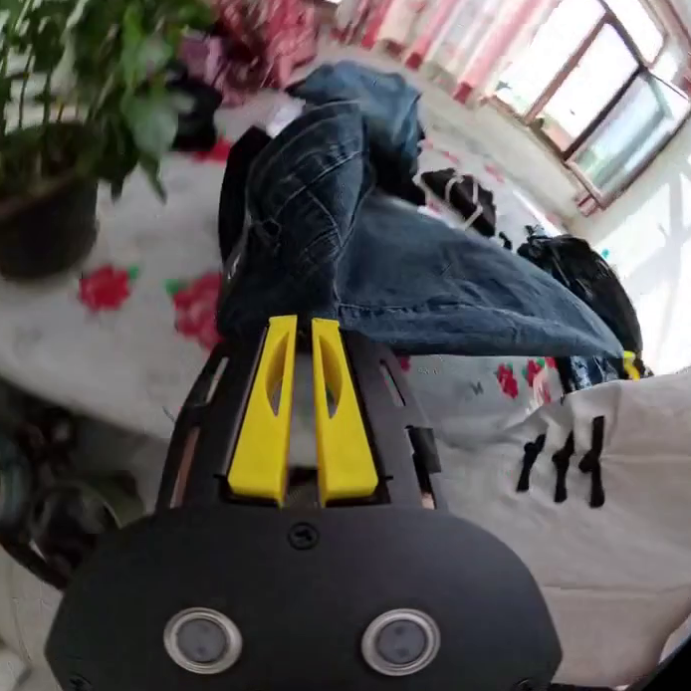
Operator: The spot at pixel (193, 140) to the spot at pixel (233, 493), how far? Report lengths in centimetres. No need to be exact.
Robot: 68 cm
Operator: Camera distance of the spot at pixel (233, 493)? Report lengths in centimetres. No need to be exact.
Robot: 6 cm
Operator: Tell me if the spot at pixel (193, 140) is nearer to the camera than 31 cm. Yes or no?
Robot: no
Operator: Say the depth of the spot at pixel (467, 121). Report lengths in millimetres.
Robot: 1591 mm
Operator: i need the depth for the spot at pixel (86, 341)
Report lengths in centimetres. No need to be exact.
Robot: 25 cm
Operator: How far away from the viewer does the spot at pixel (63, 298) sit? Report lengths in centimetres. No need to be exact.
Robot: 25 cm
